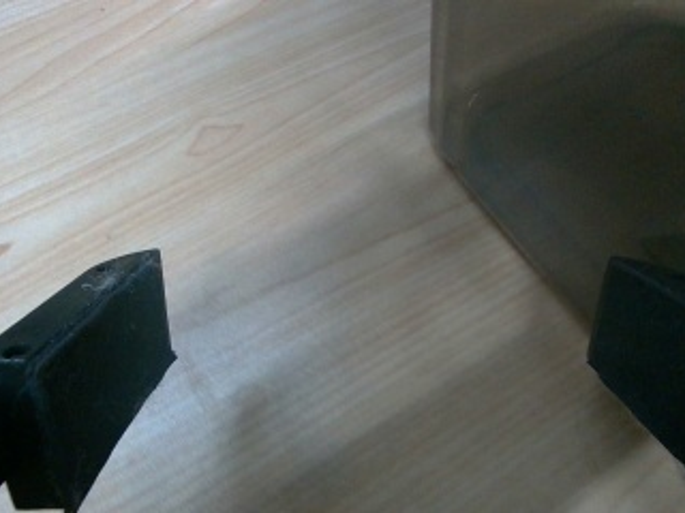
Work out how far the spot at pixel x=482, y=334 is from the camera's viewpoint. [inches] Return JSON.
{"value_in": 5.2}

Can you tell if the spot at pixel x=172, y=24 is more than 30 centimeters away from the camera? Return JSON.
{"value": false}

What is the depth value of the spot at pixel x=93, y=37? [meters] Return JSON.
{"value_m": 0.191}

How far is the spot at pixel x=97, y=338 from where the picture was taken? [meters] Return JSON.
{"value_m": 0.067}

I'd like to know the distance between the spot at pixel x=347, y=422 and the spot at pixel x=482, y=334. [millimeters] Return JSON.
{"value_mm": 45}

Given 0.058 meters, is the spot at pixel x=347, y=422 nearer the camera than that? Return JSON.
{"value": false}

